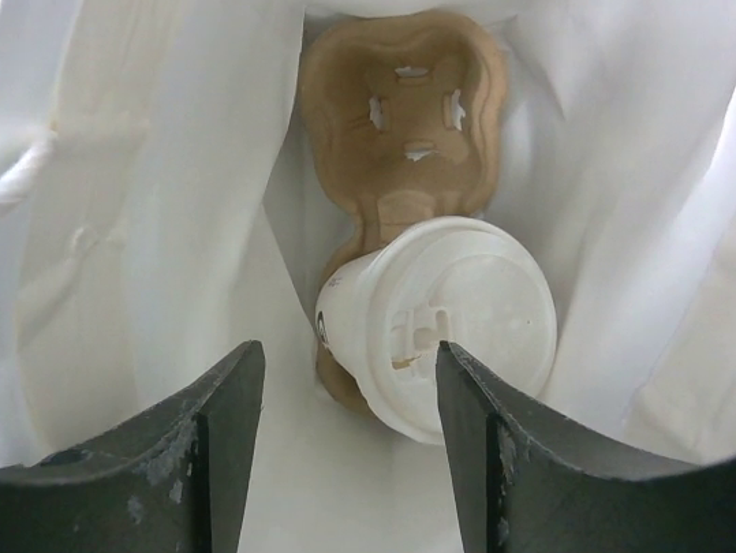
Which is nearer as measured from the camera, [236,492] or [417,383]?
[236,492]

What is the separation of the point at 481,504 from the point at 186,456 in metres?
0.055

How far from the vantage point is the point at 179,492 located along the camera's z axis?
7.8 centimetres

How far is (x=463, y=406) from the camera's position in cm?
11.4

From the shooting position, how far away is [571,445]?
78 mm

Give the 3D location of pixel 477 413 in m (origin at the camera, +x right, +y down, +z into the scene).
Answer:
(0.021, 0.026, 0.101)

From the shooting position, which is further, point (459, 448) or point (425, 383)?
point (425, 383)

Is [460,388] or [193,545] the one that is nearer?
[193,545]

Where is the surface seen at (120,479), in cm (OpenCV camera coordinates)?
(-2.8, 2.3, 6.0)

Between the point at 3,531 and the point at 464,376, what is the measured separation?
3.44 inches

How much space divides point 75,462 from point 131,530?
0.015 meters

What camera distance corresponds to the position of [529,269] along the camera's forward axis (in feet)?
0.653

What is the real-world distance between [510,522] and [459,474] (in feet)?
0.121

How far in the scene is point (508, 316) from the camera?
0.200 meters

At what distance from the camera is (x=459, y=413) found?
119 millimetres

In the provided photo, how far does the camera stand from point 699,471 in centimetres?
4.2

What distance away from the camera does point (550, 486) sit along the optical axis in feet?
0.213

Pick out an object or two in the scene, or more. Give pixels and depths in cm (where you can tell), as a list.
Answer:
- brown cup carrier [400, 101]
- takeout coffee [448, 320]: 19.4 cm
